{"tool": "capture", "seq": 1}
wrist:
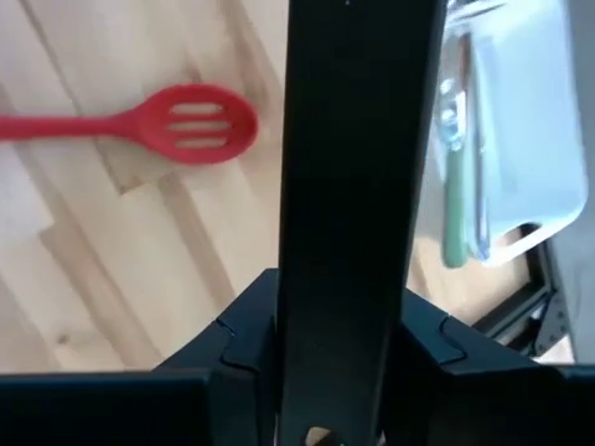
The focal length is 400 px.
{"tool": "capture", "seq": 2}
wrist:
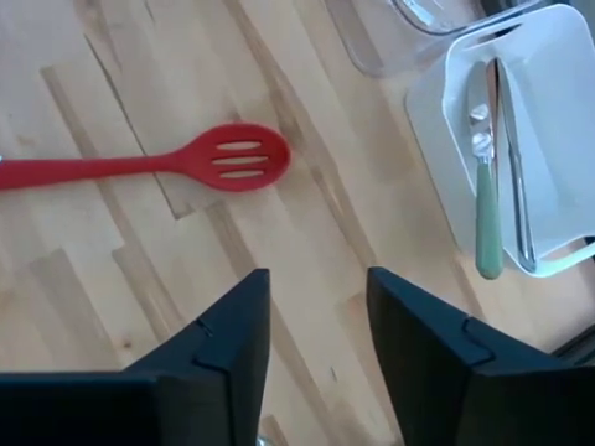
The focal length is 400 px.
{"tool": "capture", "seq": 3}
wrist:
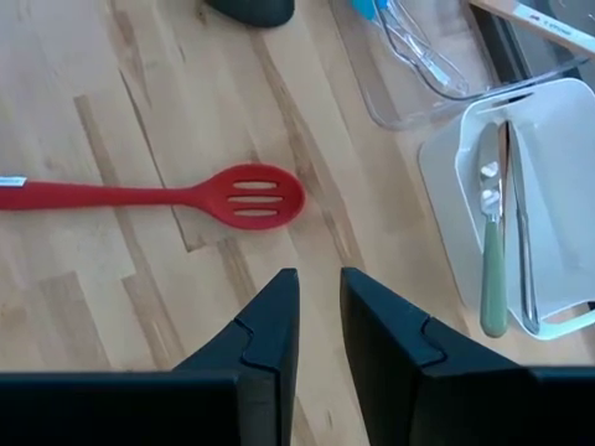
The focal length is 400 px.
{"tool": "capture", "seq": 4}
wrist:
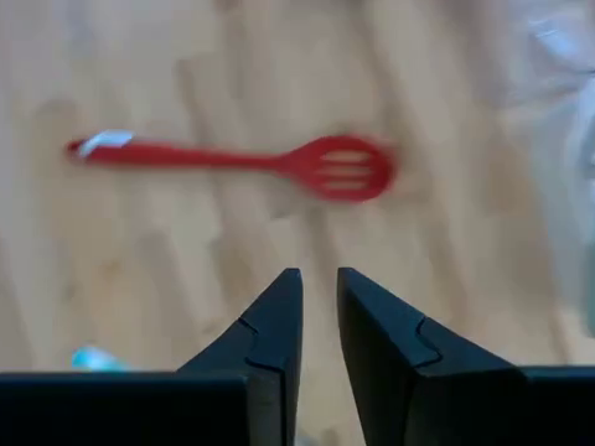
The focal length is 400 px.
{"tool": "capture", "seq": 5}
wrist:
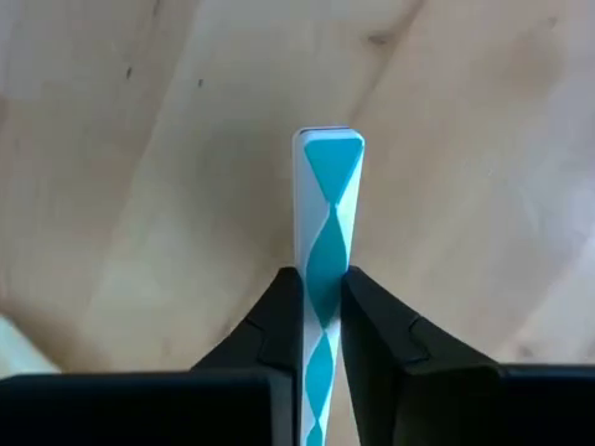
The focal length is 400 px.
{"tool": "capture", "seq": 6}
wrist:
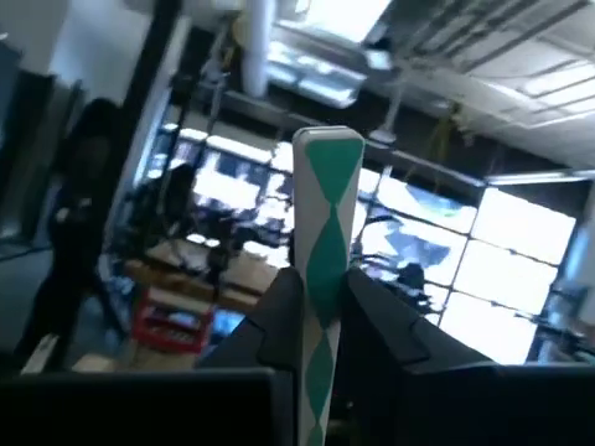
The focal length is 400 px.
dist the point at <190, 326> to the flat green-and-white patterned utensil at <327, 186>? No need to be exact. 562 mm.
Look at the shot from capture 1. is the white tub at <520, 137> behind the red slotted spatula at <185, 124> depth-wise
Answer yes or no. Yes.
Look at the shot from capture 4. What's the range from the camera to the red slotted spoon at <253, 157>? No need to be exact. 330 mm.
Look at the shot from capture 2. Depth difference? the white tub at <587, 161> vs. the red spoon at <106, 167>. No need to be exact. 59 mm.
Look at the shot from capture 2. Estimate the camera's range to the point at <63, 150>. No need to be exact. 313 mm.
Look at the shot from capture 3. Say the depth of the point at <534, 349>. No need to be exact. 405 mm.
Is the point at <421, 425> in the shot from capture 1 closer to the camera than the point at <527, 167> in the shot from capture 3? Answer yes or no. Yes.
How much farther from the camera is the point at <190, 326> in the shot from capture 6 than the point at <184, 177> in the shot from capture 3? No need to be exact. 262 mm.
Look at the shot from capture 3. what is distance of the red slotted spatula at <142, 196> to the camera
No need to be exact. 322 mm.
